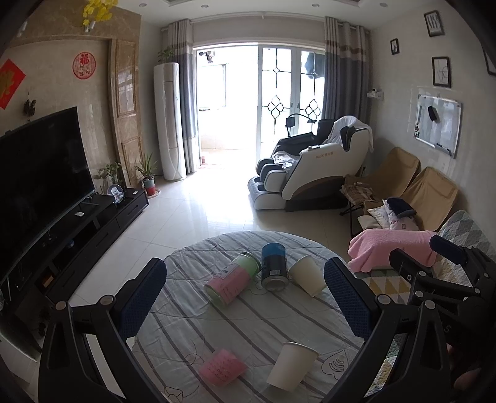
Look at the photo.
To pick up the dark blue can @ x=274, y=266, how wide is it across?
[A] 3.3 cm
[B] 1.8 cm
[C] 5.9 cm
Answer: C
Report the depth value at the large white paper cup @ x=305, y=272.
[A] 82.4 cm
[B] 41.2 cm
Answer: B
